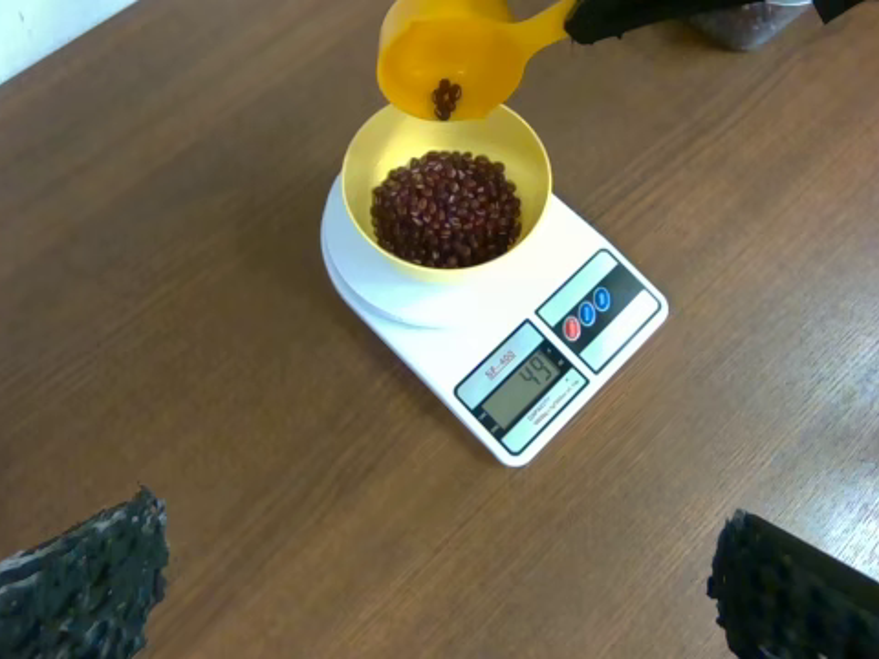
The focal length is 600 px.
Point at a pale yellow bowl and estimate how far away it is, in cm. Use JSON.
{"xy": [398, 136], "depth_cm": 37.3}
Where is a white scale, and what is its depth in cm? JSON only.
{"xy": [515, 345], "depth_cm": 37.3}
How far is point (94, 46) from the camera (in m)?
0.479
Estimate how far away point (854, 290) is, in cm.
41.3
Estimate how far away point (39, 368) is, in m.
0.388
